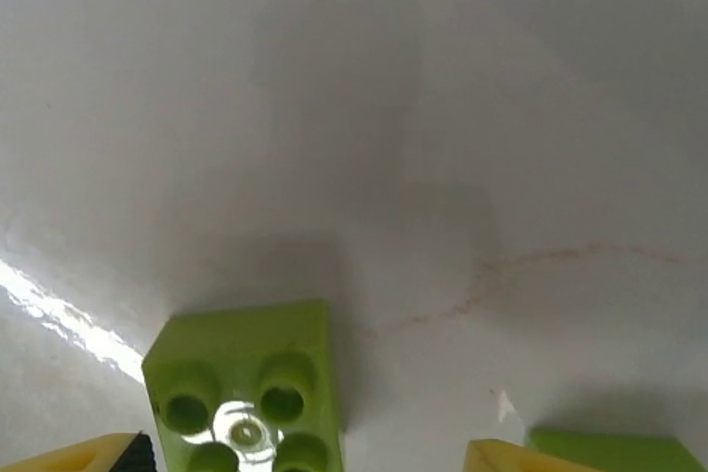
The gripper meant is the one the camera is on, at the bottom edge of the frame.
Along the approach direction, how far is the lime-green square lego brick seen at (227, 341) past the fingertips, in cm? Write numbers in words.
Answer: Two centimetres.
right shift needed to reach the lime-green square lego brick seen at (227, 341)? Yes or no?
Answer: No.
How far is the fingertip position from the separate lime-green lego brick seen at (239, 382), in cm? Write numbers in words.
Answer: Two centimetres.
